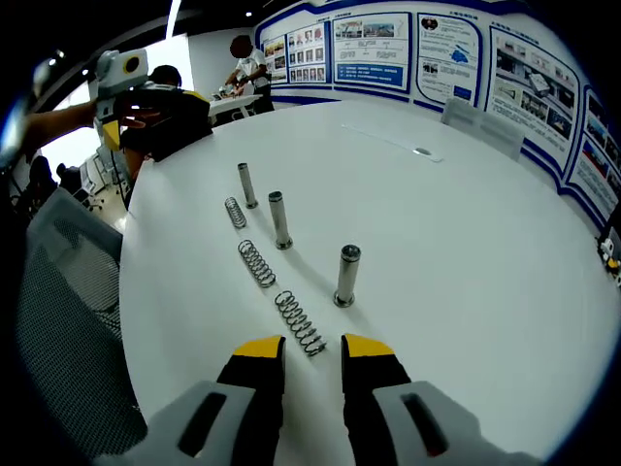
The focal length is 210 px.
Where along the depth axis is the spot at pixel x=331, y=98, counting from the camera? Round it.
Maybe 253 cm.

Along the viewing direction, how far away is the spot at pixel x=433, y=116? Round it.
Roughly 159 cm.

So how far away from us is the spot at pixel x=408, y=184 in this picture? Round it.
Approximately 28 cm.

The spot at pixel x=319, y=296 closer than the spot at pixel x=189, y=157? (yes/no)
yes

